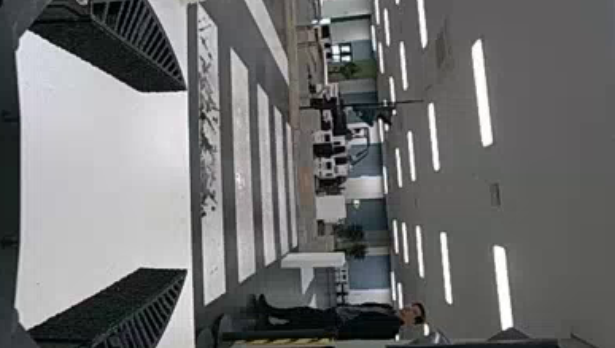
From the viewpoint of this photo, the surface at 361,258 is 451 inches away.
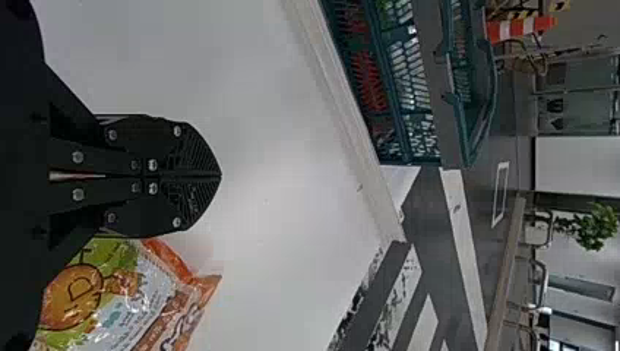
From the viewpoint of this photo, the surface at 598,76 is 267 inches away.
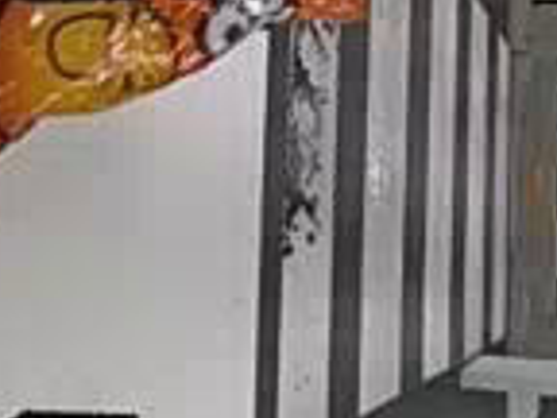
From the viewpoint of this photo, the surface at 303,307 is 107 inches away.
